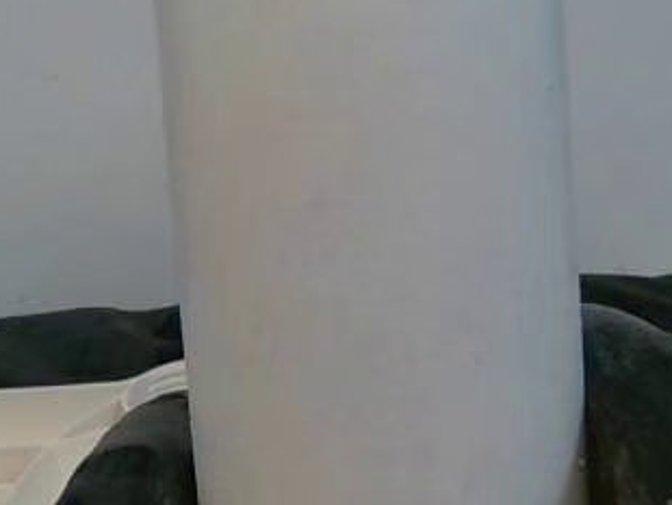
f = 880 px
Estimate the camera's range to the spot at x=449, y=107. 6.1 centimeters
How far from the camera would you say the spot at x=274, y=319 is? 6.3 centimeters
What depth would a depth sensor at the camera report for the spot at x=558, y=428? 6.8 centimeters
